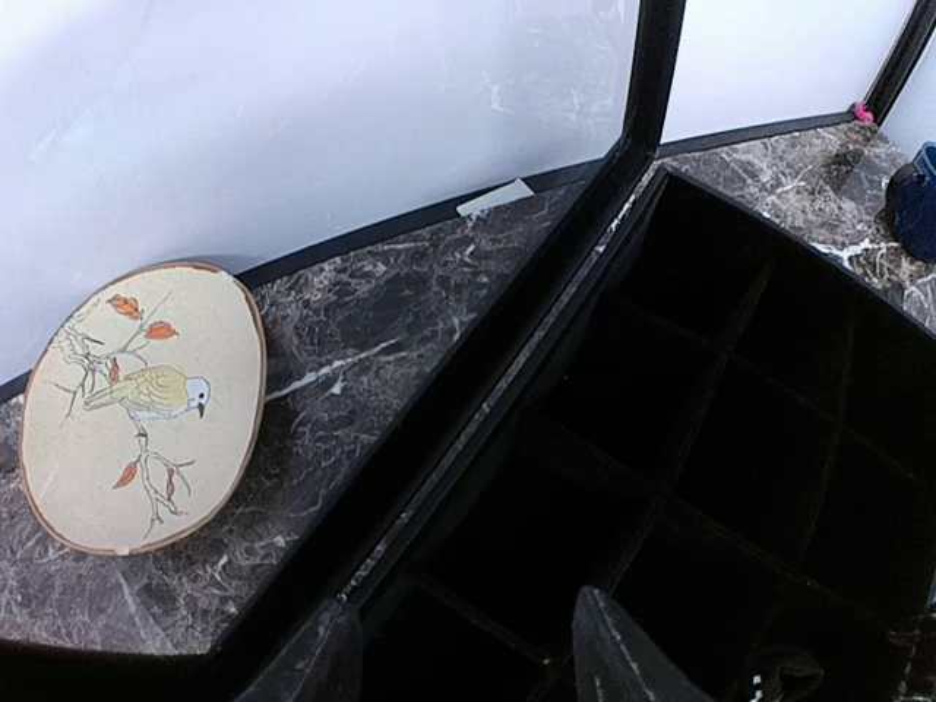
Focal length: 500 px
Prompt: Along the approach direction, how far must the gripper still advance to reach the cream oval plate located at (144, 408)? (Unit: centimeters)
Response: 17.2 centimeters along the approach axis.

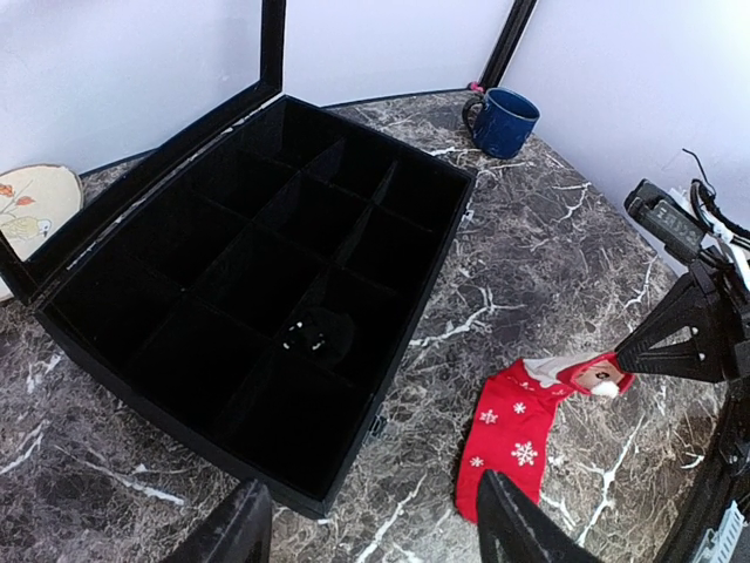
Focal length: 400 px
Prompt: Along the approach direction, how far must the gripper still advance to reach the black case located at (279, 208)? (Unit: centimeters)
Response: 29.8 centimeters along the approach axis.

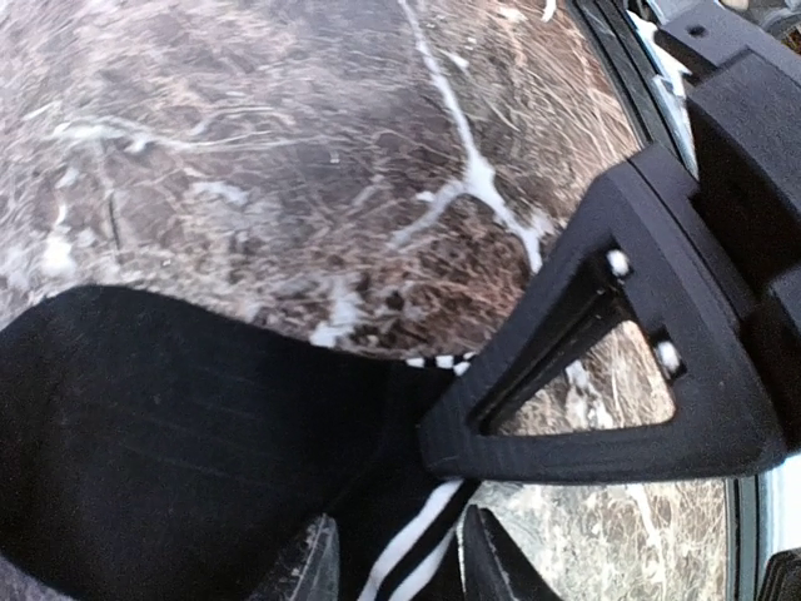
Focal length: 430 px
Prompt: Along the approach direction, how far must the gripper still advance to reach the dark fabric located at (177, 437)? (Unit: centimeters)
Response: 0.5 centimeters along the approach axis.

